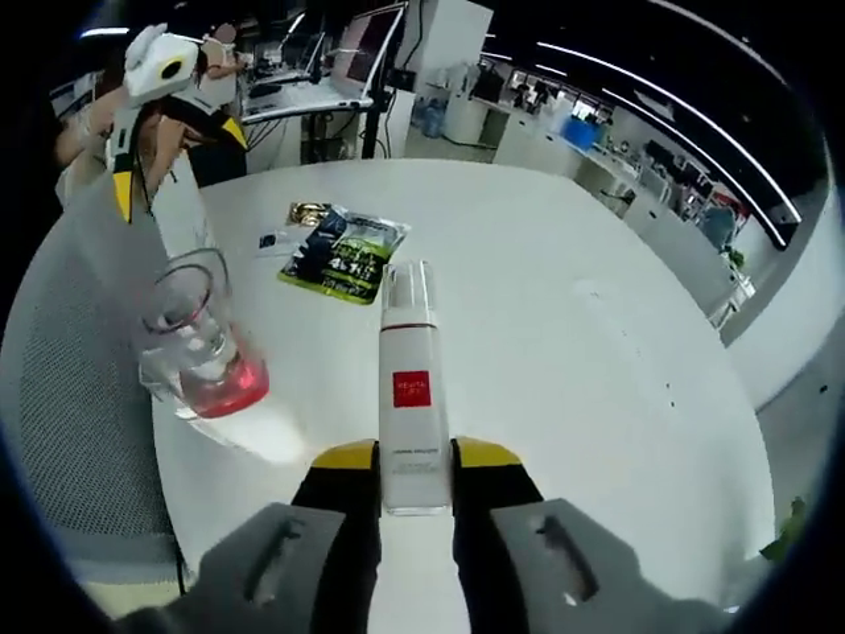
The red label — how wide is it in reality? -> About 15 mm
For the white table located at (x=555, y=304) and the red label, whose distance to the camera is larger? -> The white table
